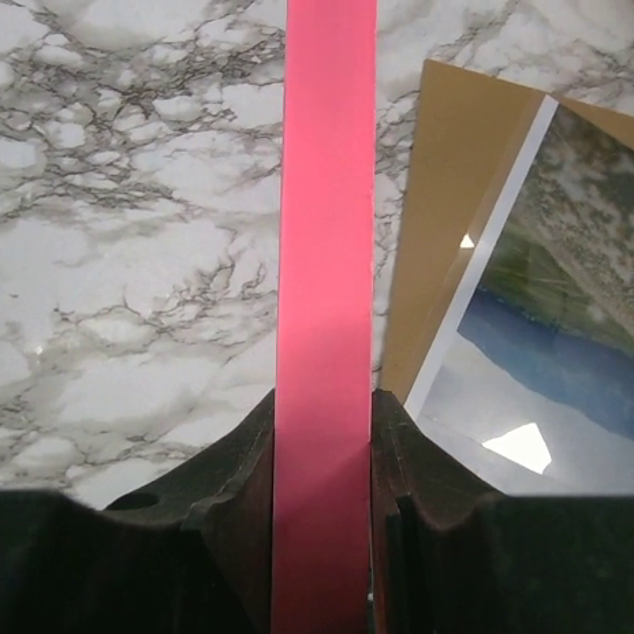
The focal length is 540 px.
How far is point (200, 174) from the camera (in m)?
0.462
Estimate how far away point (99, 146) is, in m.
0.445
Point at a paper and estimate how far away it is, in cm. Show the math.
Position in the image: (328, 167)
Edges: (279, 327), (371, 328)
Size in pixels = sqrt((371 - 279)^2 + (328 - 327)^2) = 92 px
Actual size ≈ 1.8 cm
Distance = focal length * actual size / size in pixels = 540 * 1.8 / 92 = 10.6 cm
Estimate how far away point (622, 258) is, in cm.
54.0
